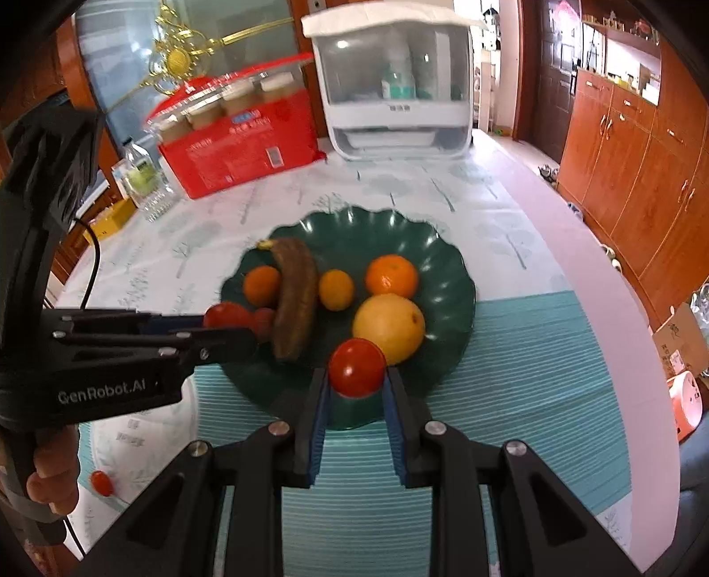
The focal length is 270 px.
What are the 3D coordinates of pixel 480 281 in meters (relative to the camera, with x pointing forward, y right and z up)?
(0.253, 0.127, 0.008)

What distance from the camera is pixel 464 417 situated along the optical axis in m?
0.175

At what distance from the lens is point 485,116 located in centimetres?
233.0

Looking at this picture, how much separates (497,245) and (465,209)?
0.076 m

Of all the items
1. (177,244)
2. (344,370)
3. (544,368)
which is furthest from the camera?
(177,244)

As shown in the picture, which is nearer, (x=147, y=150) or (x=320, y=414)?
(x=320, y=414)

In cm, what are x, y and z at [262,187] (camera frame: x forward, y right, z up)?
(44.1, -16.3, 18.0)

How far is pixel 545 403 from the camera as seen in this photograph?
16.7cm

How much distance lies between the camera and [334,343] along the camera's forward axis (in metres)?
0.223

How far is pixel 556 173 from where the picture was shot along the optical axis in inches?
63.33

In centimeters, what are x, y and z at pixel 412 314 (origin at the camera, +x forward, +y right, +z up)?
(18.3, 3.9, -1.8)

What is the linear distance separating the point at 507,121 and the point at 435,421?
11.067 ft

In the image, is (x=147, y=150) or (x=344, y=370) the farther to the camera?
(x=147, y=150)

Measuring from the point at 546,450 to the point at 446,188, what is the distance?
352 mm

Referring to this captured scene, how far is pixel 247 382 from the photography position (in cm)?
19.1

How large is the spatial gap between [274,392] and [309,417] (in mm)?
116

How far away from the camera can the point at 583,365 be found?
17.8 cm

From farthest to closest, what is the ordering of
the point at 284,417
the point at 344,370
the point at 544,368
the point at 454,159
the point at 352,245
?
the point at 454,159, the point at 352,245, the point at 544,368, the point at 344,370, the point at 284,417

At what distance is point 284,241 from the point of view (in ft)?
0.887

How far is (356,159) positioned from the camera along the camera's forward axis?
45.3 centimetres

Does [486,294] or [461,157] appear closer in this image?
[486,294]

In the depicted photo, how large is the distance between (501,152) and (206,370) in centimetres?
61.6

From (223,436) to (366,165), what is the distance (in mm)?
443
